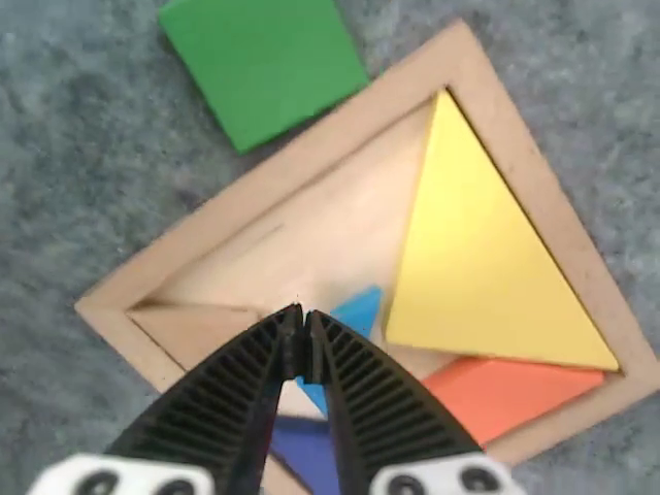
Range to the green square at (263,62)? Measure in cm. Depth: 10.8 centimetres.
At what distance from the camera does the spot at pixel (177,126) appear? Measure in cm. It's 11.9 centimetres away.
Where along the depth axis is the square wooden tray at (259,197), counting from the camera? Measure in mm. Depth: 121 millimetres.
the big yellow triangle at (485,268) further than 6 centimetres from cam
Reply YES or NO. YES.
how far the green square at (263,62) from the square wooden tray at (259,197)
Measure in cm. 3.3 centimetres
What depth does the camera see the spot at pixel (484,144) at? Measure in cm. Approximately 11.5 centimetres.
